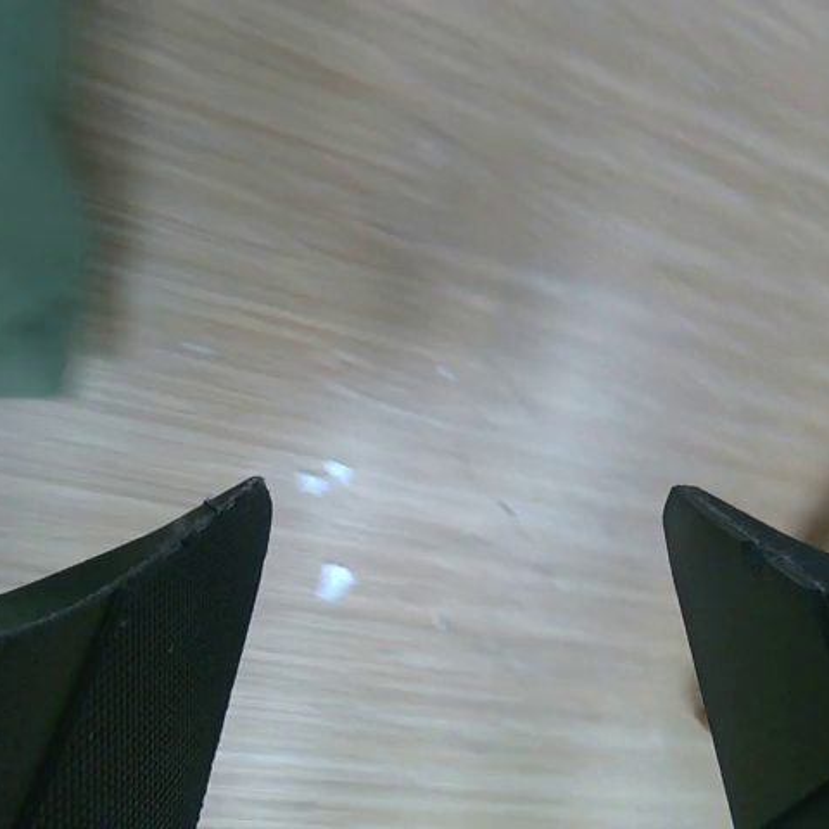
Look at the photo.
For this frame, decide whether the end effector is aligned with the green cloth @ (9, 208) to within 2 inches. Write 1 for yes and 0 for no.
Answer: 0
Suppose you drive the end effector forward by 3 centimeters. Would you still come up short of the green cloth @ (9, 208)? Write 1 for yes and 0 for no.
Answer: 1
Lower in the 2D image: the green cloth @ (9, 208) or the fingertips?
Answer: the fingertips
